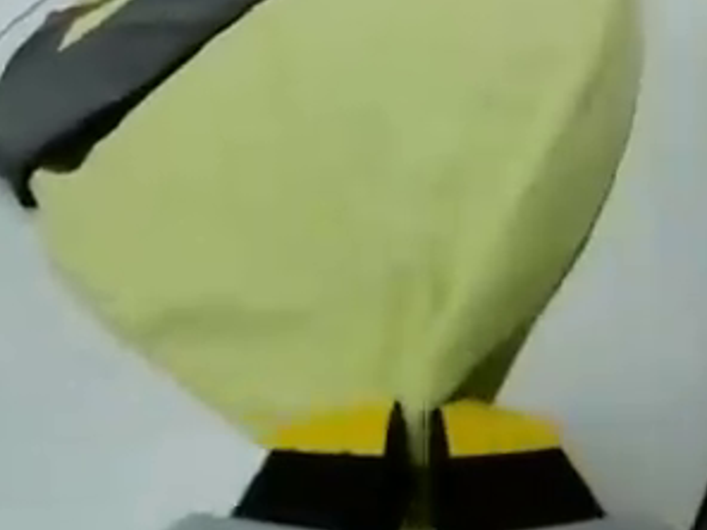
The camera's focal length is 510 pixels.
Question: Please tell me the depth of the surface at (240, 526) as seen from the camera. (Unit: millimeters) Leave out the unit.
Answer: 71

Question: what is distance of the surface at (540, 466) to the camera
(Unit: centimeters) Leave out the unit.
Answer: 8.3

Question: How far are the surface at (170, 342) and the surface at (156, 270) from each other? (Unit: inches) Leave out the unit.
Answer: 1.2

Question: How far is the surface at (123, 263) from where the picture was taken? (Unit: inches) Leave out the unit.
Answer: 7.0

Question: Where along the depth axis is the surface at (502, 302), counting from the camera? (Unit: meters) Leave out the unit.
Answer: 0.136

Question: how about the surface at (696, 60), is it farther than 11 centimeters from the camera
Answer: Yes.

